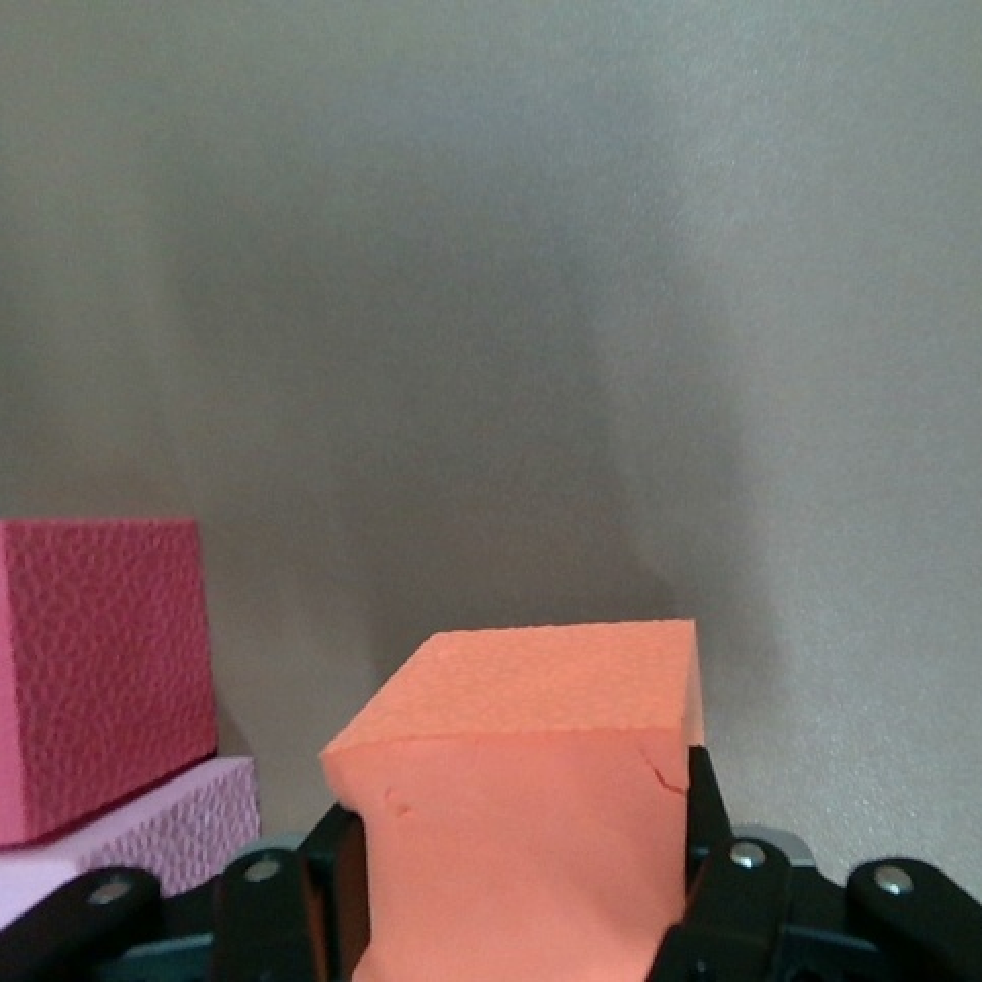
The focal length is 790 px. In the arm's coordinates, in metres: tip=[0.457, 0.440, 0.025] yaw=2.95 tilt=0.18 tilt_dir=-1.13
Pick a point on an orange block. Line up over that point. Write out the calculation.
Orange block: at (512, 772)
Going straight down, the gripper lands at: (540, 782)
Error right in the image ≈ 0.003 m
Error up in the image ≈ 0.016 m
Image right, in the arm's axes = (cos(yaw), sin(yaw)) = (cos(2.95), sin(2.95)) = (-0.982, 0.190)
Image up, in the arm's axes = (-sin(yaw), cos(yaw)) = (-0.190, -0.982)
Move = error right * image right + error up * image up = 0.003 * (-0.982, 0.190) + 0.016 * (-0.190, -0.982) = (-0.006, -0.015) m
Goal = tip + move = (0.457, 0.440) + (-0.006, -0.015) = (0.451, 0.425) m
Length of the move = sqrt((-0.006)^2 + (-0.015)^2) = 0.016 m
Lined up before the move (within 0.02 m)? 0.016 < 0.02, so yes
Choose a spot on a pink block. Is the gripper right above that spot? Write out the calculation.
Pink block: at (70, 643)
Going straight down, the gripper lands at: (540, 782)
Error right in the image ≈ -0.091 m
Error up in the image ≈ 0.030 m
Image right, in the arm's axes = (cos(yaw), sin(yaw)) = (cos(2.95), sin(2.95)) = (-0.982, 0.190)
Image up, in the arm's axes = (-sin(yaw), cos(yaw)) = (-0.190, -0.982)
Move = error right * image right + error up * image up = -0.091 * (-0.982, 0.190) + 0.030 * (-0.190, -0.982) = (0.084, -0.047) m
Goal = tip + move = (0.457, 0.440) + (0.084, -0.047) = (0.541, 0.393) m
Length of the move = sqrt(0.084^2 + (-0.047)^2) = 0.096 m
Lined up (within 0.02 m)? 0.096 >= 0.02, so no
